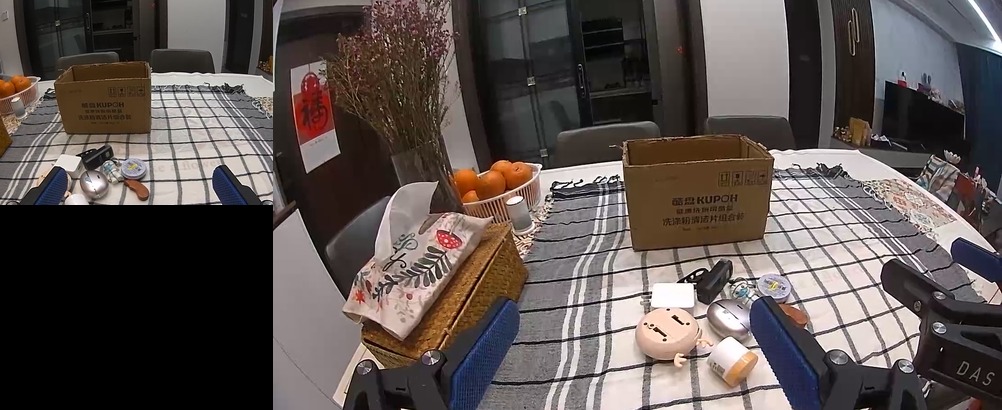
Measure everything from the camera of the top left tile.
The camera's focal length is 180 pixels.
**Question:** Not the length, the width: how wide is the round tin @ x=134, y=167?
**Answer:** About 50 mm.

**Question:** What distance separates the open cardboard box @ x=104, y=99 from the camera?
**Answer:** Looks like 403 mm.

